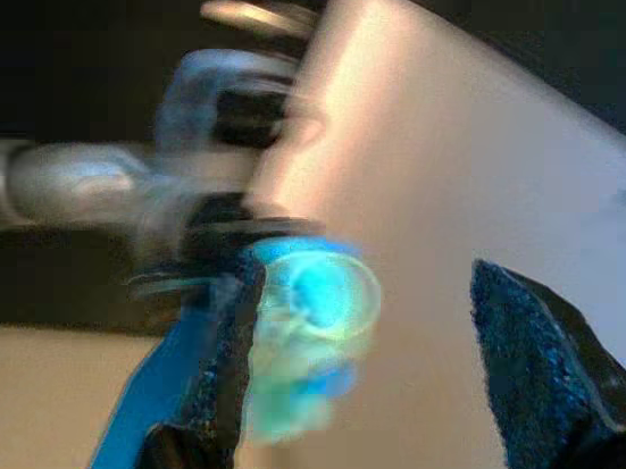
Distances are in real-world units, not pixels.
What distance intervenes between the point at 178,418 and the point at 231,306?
0.027 metres

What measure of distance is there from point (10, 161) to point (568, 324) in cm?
35.7

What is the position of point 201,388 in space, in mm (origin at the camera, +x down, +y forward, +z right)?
(25, 75, -18)

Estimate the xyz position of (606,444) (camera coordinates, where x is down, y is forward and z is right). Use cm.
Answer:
(3.1, 6.8, 4.4)

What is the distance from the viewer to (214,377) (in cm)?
7.8

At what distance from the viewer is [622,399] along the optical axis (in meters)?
0.072

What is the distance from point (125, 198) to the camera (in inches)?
12.23

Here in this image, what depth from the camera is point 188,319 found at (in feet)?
0.292

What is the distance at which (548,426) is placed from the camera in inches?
2.95

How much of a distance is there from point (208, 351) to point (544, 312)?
6.3 cm

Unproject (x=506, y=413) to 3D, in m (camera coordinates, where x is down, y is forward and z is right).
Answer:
(0.035, 0.090, 0.038)

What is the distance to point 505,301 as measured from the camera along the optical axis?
99 millimetres

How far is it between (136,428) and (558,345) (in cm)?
7.0

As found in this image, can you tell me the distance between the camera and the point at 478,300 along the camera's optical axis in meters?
0.115

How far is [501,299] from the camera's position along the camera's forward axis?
0.101m

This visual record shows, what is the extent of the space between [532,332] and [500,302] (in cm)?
1.7

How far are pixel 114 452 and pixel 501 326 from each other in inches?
3.03

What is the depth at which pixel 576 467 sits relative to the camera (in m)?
0.071
